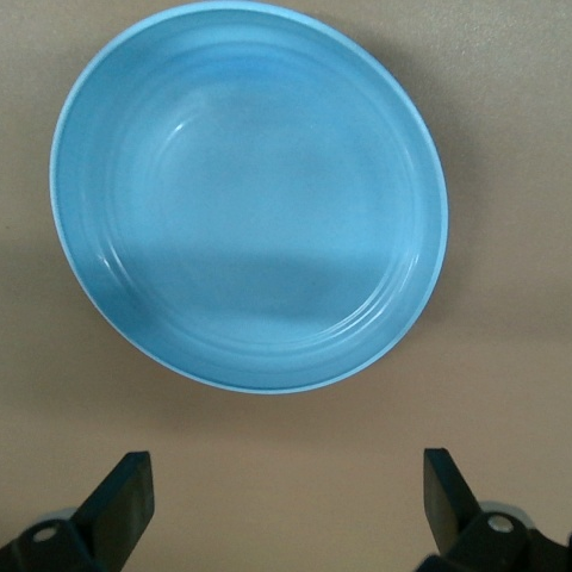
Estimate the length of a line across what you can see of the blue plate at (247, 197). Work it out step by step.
True span ≈ 19.2 cm
Edges: (80, 77), (417, 317)
Span in the image = √((417 - 80)² + (317 - 77)²) = 414 px
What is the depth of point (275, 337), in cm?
27.2
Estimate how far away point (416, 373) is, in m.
0.281
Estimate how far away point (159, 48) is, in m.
0.204
